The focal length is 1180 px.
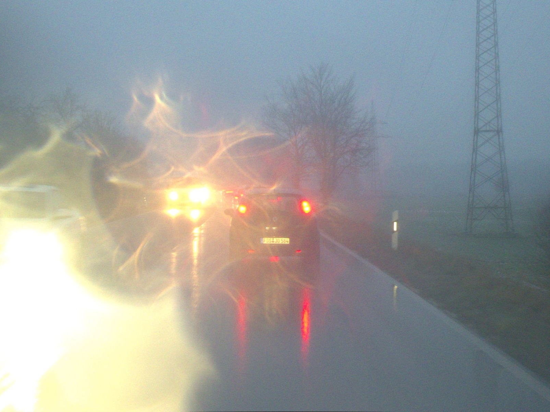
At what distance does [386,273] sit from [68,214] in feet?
31.1

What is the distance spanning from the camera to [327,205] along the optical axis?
20526 millimetres

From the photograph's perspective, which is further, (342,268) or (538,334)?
(342,268)

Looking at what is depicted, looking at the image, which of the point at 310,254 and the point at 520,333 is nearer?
the point at 520,333

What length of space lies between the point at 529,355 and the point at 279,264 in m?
9.94

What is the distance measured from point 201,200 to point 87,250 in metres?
60.5

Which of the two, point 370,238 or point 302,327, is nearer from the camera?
point 302,327

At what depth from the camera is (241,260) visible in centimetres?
2058

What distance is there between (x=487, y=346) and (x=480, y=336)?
46cm

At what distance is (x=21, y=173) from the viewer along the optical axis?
1665 cm

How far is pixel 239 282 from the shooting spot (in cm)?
2038

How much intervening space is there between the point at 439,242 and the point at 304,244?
5.06 metres

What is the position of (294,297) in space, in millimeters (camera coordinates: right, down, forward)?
(340, 1579, 20465)

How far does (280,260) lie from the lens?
20.4 metres

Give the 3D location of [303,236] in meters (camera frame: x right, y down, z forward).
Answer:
(0.50, 0.53, 20.48)

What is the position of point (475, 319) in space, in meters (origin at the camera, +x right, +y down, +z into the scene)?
(2.29, 1.29, 13.44)

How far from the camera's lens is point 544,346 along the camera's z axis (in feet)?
36.4

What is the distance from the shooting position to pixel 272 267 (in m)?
20.5

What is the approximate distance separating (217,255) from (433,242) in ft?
19.9

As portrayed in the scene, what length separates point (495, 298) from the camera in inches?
596

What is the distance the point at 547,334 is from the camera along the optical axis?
38.2ft

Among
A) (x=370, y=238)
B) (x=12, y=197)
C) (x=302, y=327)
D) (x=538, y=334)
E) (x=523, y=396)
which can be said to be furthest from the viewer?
(x=370, y=238)

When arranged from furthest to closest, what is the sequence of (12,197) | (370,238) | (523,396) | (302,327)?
1. (370,238)
2. (302,327)
3. (12,197)
4. (523,396)
